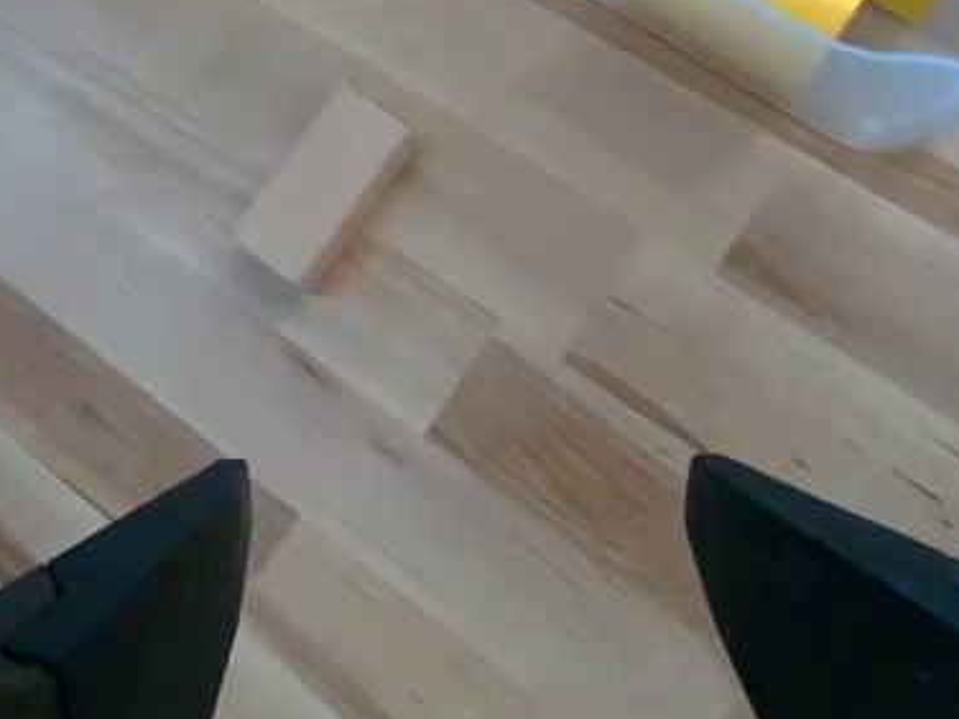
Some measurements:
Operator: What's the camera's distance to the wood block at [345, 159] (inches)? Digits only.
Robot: 10
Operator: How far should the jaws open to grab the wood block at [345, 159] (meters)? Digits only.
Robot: 0.03
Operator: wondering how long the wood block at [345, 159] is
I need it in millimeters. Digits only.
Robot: 60
